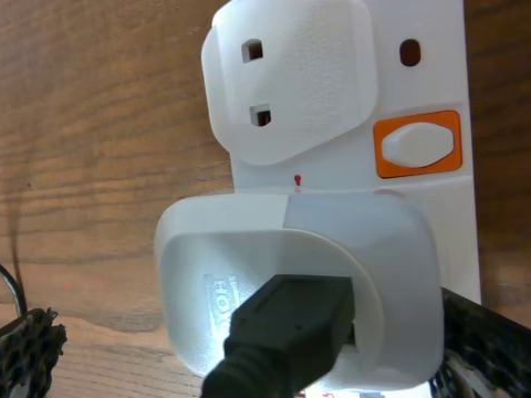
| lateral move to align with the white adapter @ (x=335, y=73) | right 0.03 metres |
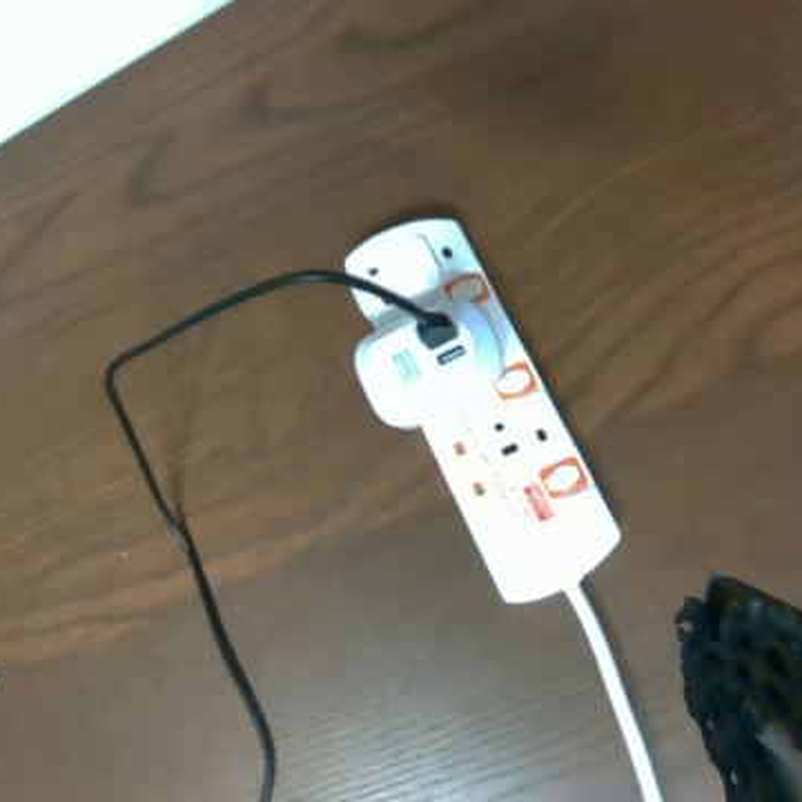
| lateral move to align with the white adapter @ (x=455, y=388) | right 0.07 metres |
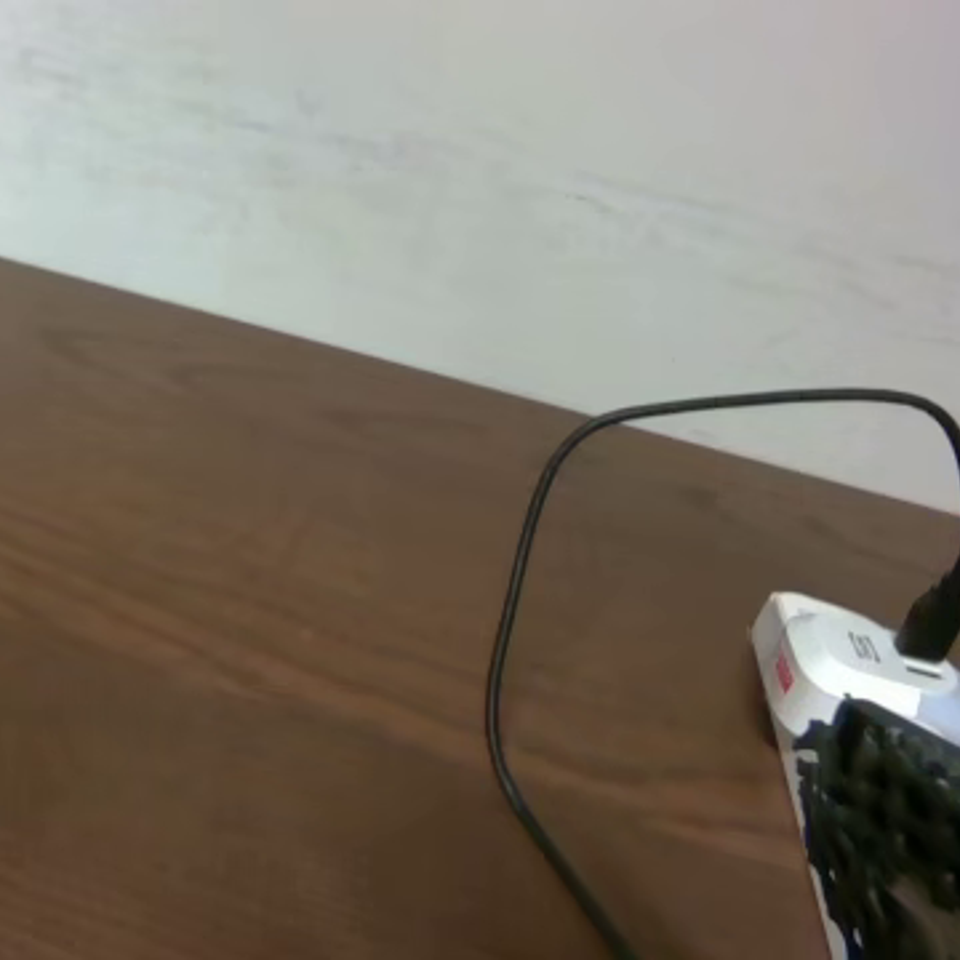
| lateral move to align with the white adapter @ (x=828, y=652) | right 0.17 metres |
